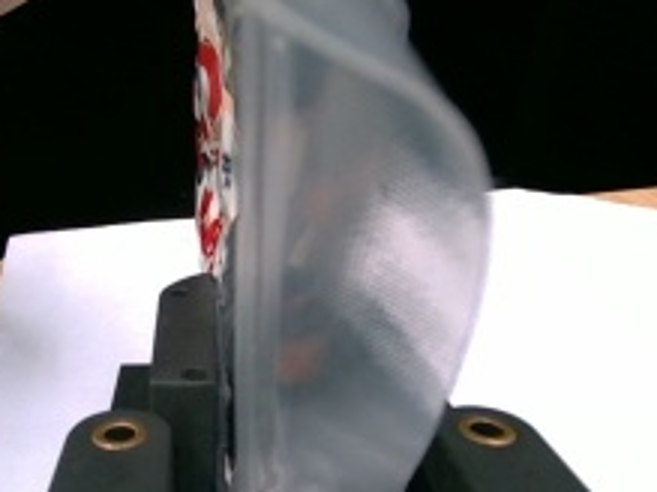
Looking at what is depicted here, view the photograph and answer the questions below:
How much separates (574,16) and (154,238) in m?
1.081

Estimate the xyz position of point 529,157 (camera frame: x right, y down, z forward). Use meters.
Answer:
(0.390, -0.174, 1.404)

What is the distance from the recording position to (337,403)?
7.0 centimetres

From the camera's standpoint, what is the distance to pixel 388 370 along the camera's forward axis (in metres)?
0.070

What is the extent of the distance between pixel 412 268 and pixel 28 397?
0.295m

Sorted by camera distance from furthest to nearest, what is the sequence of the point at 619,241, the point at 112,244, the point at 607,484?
the point at 619,241 → the point at 112,244 → the point at 607,484

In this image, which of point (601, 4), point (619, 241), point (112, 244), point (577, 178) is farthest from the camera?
point (577, 178)

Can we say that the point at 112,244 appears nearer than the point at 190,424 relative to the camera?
No

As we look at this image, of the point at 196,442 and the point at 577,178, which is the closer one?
the point at 196,442

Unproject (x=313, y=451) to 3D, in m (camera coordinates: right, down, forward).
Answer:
(-0.002, 0.023, 0.071)

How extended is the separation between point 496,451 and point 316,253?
0.096ft

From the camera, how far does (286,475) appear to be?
7.2 centimetres

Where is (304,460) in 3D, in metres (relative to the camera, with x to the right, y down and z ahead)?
(-0.003, 0.024, 0.072)

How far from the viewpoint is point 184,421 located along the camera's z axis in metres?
0.076

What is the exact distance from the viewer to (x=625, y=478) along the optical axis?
30.3 centimetres

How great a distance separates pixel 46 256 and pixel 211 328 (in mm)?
365

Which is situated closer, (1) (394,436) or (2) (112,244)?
(1) (394,436)

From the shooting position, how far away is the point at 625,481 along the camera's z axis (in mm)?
302

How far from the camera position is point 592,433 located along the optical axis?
324 millimetres

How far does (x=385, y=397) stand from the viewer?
71 mm

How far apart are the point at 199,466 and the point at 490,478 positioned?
0.033m

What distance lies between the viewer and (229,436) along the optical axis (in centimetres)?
7.8
